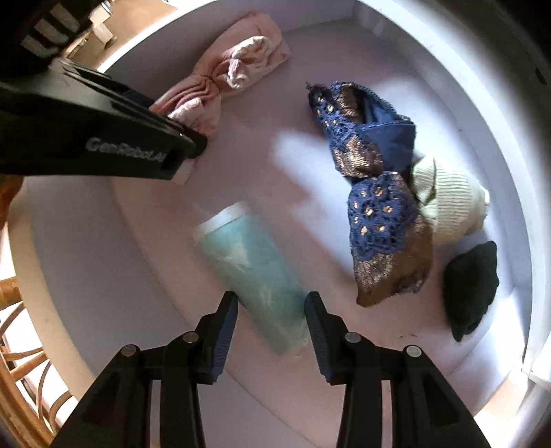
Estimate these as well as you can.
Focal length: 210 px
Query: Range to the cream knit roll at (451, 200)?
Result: 10.1 centimetres, roughly.
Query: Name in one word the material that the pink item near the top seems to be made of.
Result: Fabric
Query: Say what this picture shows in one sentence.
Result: A black gripper reaches towards a pale teal, roughly cylindrical item in a white container that also holds several bundled pieces of fabric.
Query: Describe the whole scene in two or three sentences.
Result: The view looks down into a white container with curved-looking edges, where pink, blue and bronze, cream, black and teal items lie spread out. The dark fingers of a gripper are on either side of the teal item, and a black part with white lettering extends in from the left. Some light brown, wicker-like material is visible outside the container at the lower left.
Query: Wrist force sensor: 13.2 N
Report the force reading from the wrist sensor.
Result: The wrist force sensor reads 13.2 N.
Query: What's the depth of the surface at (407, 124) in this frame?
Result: Close to 10.3 centimetres.
